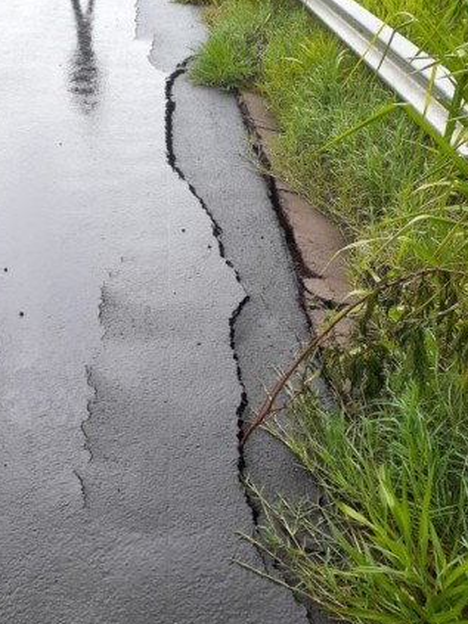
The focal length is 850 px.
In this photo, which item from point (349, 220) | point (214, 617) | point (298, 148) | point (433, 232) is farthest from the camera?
point (298, 148)

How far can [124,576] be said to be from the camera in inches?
88.4

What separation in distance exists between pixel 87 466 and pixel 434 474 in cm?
106

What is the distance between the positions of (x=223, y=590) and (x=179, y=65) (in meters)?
5.90

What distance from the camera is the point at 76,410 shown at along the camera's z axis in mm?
2941

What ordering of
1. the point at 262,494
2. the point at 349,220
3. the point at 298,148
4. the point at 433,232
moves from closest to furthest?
the point at 262,494 < the point at 433,232 < the point at 349,220 < the point at 298,148

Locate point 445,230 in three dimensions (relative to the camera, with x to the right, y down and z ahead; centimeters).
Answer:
(77, -29, 309)

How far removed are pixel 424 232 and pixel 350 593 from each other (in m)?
1.51

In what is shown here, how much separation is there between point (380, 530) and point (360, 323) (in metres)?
0.61

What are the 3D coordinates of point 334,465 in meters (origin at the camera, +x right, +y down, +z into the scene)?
(0.30, 0.46, 2.54)

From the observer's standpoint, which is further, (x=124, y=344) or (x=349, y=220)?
(x=349, y=220)

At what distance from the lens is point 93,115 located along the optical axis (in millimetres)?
6015

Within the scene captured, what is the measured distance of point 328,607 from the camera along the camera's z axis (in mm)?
2121

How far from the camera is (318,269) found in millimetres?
3857

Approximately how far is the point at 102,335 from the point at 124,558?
125 centimetres

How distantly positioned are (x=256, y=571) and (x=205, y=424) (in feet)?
2.31

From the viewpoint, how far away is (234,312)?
3596mm

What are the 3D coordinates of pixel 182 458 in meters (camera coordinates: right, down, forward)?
(-0.16, 0.47, 2.72)

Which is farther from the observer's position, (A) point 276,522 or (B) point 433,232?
(B) point 433,232

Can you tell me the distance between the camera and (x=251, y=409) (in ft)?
9.70

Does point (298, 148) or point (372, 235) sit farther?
point (298, 148)

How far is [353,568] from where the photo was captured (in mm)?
2113

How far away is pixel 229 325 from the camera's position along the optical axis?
11.5ft
